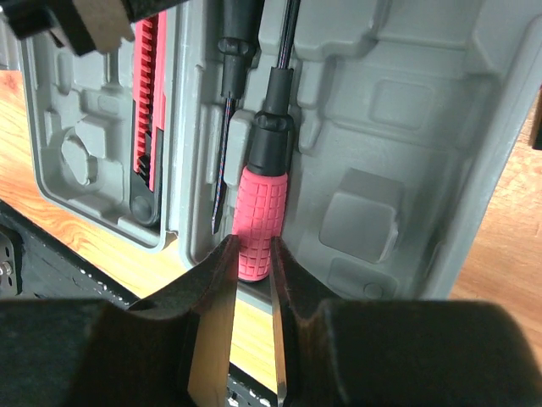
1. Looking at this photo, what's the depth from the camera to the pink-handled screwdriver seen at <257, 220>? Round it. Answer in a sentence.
The pink-handled screwdriver seen at <257, 220> sits 14 cm from the camera.
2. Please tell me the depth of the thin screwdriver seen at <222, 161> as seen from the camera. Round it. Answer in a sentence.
The camera is separated from the thin screwdriver seen at <222, 161> by 14 cm.
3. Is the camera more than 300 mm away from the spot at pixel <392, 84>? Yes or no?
No
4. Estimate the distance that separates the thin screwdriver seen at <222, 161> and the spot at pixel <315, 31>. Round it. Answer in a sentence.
The vector from the thin screwdriver seen at <222, 161> to the spot at pixel <315, 31> has a length of 6 cm.
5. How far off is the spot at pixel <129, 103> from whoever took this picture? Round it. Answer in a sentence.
The estimated depth of the spot at pixel <129, 103> from the camera is 17 cm.
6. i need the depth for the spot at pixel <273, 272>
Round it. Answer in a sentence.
The camera is separated from the spot at pixel <273, 272> by 12 cm.
